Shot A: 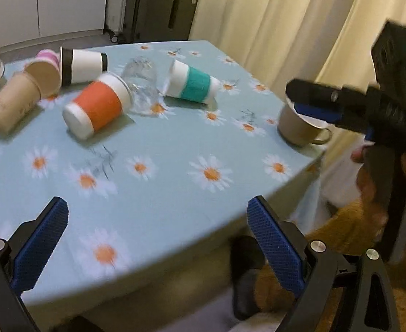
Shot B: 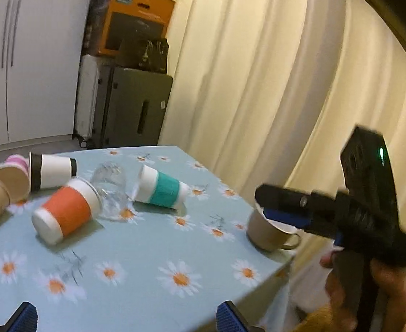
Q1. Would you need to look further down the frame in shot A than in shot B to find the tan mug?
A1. no

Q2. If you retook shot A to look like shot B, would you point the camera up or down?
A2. up

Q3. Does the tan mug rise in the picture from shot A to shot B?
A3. no

